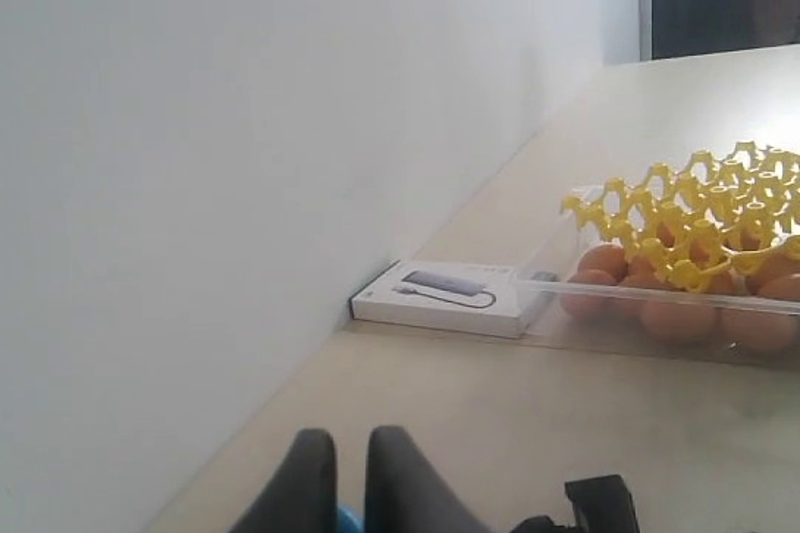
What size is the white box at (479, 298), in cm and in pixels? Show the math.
Real size ≈ 17.1 cm
Edge pixels: (368, 284), (543, 306)
Apparent size = sqrt((543 - 368)^2 + (306 - 284)^2) = 176 px
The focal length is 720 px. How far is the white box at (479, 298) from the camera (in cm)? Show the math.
Depth = focal length * real size / apparent size = 720 * 17.1 / 176 = 70.0 cm
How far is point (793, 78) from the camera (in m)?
1.072
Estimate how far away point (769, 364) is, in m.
0.520
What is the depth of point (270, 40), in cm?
53.8
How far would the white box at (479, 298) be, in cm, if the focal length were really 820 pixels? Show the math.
Depth = focal length * real size / apparent size = 820 * 17.1 / 176 = 79.7 cm
